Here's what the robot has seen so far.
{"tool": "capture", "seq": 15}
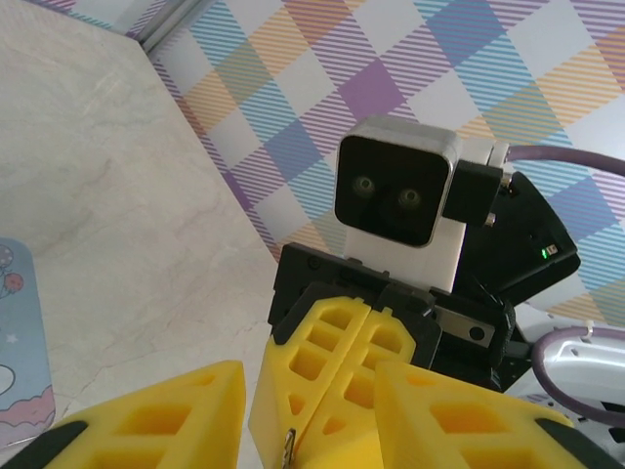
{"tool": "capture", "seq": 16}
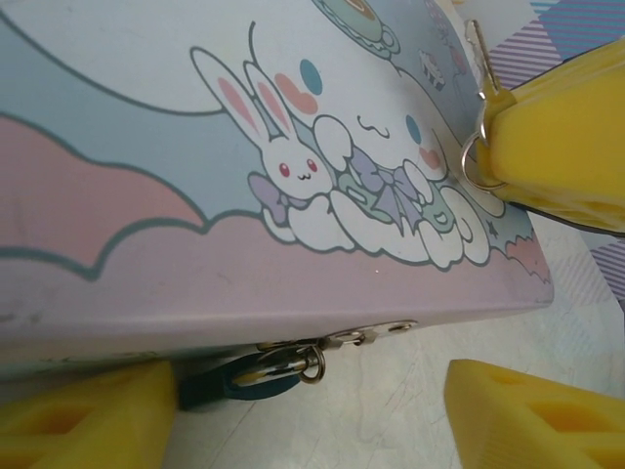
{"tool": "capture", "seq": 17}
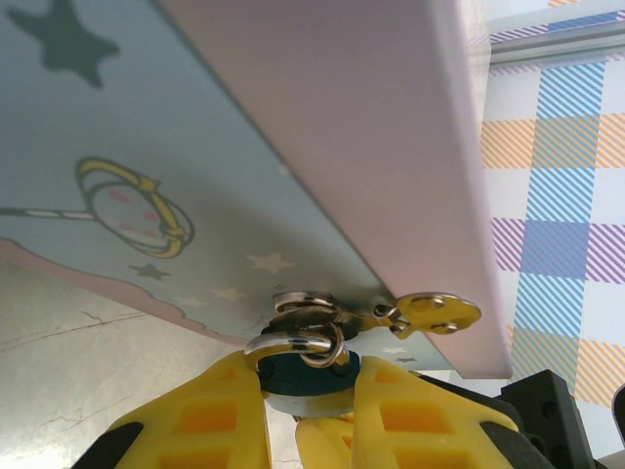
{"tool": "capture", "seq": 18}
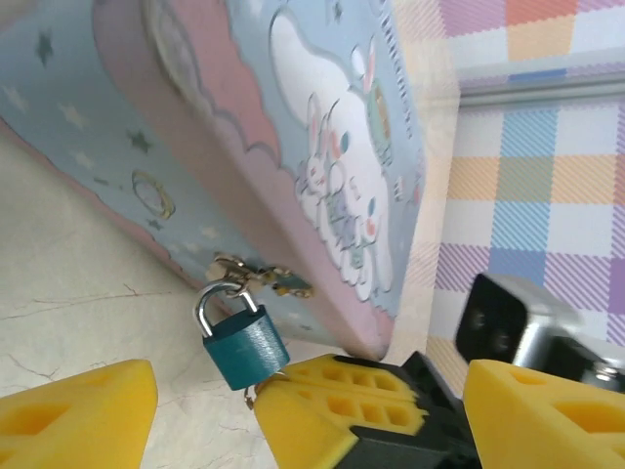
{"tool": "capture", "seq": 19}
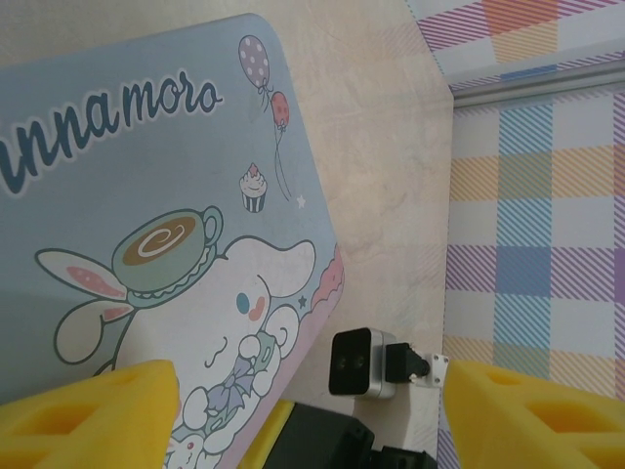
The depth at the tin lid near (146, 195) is 9.7 centimetres.
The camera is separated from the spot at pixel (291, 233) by 15.2 centimetres.
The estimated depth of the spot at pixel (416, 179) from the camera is 53.7 centimetres.
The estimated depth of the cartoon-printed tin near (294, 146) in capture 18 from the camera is 10.4 centimetres.
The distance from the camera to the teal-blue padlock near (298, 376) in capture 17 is 8.6 centimetres.
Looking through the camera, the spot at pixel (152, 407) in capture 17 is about 6.8 centimetres away.
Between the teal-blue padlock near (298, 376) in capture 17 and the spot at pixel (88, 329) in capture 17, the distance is 6.9 centimetres.
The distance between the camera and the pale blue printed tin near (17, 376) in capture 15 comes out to 22.0 centimetres.
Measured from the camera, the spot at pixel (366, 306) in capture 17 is 8.4 centimetres away.
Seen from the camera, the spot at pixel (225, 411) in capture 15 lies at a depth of 7.6 centimetres.
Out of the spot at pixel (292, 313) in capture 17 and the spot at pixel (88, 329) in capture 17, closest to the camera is the spot at pixel (292, 313) in capture 17.
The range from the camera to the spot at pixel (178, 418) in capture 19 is 10.8 centimetres.
